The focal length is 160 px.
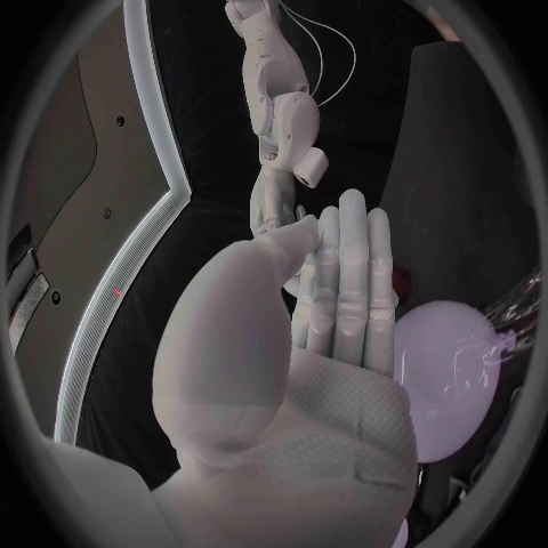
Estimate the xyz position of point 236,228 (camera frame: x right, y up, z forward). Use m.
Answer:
(-0.286, 0.274, 1.122)

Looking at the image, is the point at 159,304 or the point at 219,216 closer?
the point at 159,304

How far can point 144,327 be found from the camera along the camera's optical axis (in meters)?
0.82

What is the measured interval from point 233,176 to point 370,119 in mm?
1094

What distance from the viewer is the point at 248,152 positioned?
1.04 metres

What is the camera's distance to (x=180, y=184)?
129.4cm

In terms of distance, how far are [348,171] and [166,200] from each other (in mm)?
1564

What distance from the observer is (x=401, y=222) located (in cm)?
36.1

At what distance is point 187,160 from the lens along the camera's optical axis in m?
1.22

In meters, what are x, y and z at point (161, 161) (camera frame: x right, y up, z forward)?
(-0.993, 0.794, 1.007)

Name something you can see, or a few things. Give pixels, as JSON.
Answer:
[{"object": "balloon", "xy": [457, 377]}]

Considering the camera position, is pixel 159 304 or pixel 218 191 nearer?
pixel 159 304

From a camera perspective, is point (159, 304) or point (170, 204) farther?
point (170, 204)

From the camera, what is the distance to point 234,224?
3.778ft

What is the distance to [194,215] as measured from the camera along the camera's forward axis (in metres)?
1.32

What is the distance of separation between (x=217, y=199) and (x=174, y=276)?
0.72 m

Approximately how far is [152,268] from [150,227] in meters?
0.32

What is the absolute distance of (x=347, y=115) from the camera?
0.69m
